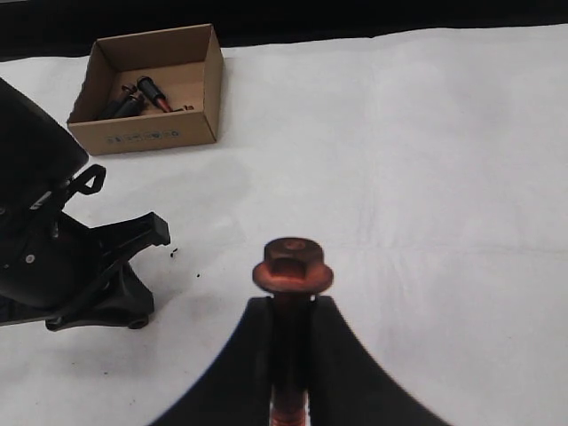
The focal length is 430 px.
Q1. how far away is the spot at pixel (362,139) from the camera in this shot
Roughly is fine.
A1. 46 centimeters

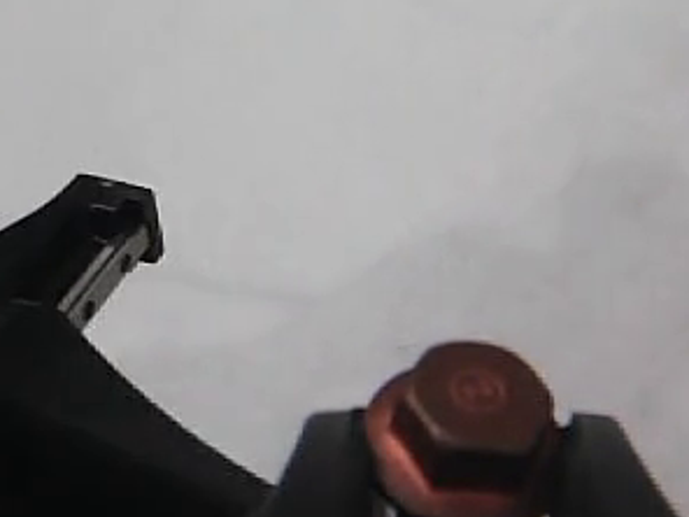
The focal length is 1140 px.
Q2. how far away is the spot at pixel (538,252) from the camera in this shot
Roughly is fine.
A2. 35 centimeters

